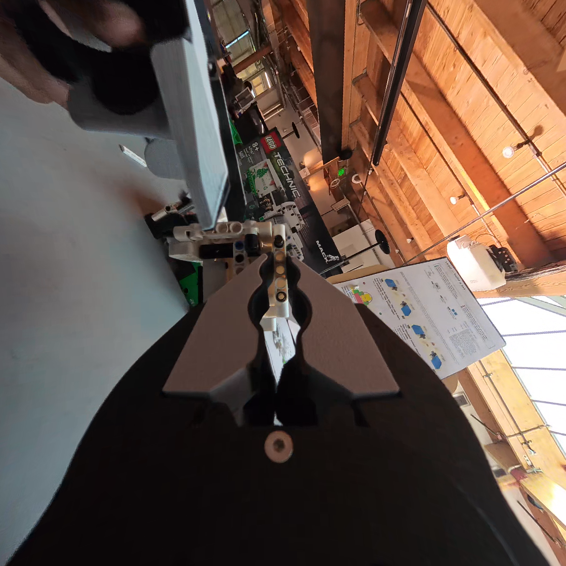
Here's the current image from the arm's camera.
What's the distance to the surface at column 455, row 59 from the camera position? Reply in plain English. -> The surface at column 455, row 59 is at a depth of 114.7 inches.
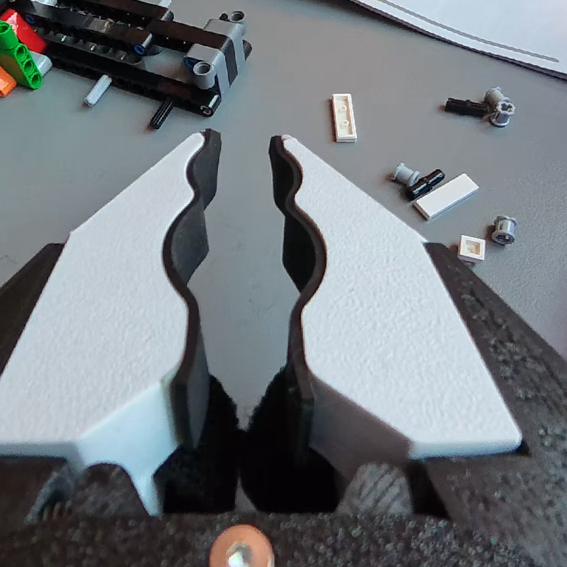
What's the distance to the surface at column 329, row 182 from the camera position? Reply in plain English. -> The surface at column 329, row 182 is at a depth of 4.3 inches.
